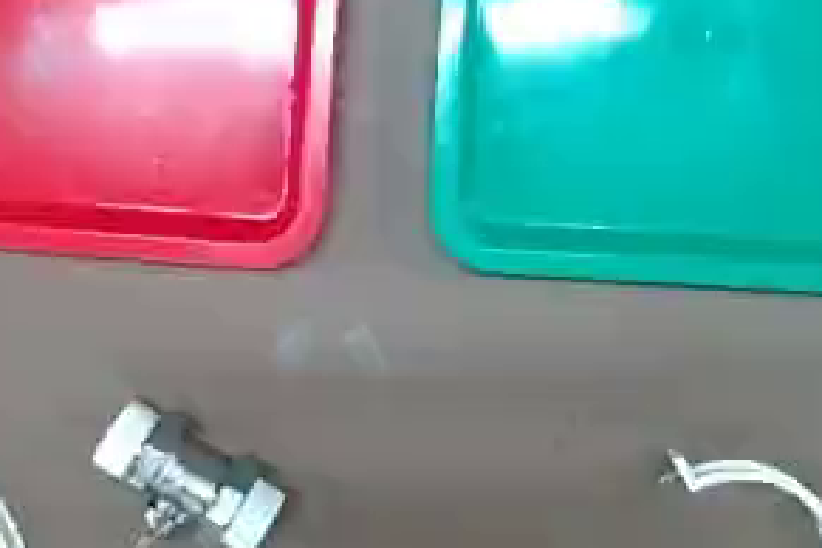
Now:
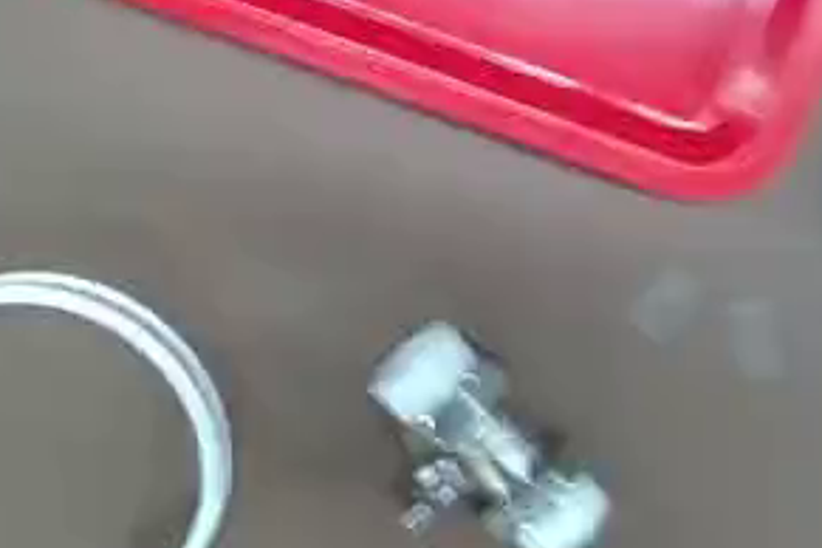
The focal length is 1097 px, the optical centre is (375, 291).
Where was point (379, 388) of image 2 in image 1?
[99, 460]
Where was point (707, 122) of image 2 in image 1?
[274, 211]
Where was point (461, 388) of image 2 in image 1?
[147, 443]
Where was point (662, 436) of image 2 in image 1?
[324, 443]
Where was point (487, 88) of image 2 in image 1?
[107, 230]
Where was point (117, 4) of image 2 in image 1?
out of view
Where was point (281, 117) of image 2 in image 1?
out of view
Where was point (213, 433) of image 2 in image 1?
out of view
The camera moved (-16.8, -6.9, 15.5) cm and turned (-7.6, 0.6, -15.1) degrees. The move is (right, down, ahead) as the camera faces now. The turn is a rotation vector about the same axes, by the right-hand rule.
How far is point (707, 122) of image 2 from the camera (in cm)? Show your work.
In image 1: (274, 211)
Lens distortion: small
With the camera's turn undone = (274, 211) rotated by (7.6, -0.6, 15.1) degrees = (305, 38)
Shift in x = 305 - 707 = -402 px
Pixels from centre = 305 - 375 = -70 px
Depth = (focal length × move right - pixels from centre × move ahead) / shift = (1097 × (-16.8) - (-70) × 15.5) / (-402) = (-18429.6 - (-1085)) / (-402) = -17344.6 / (-402) = 43.1 cm
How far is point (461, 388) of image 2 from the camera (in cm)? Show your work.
In image 1: (147, 443)
Lens distortion: small
With the camera's turn undone = (147, 443) rotated by (7.6, -0.6, 15.1) degrees = (124, 233)
Shift in x = 124 - 461 = -337 px
Pixels from centre = 124 - 375 = -251 px
Depth = (focal length × move right - pixels from centre × move ahead) / shift = (1097 × (-16.8) - (-251) × 15.5) / (-337) = (-18429.6 - (-3890.5)) / (-337) = -14539.1 / (-337) = 43.1 cm
